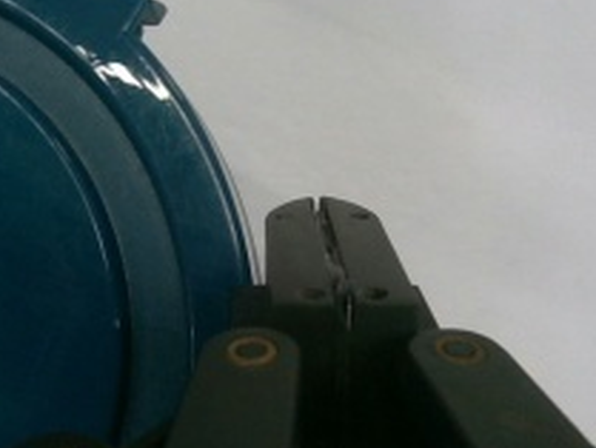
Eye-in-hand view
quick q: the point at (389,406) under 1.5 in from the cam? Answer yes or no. No
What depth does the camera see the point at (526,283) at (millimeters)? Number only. 166
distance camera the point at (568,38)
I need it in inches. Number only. 6.9
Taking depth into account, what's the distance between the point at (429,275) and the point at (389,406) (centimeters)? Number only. 8.9
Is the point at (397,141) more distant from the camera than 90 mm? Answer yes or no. Yes
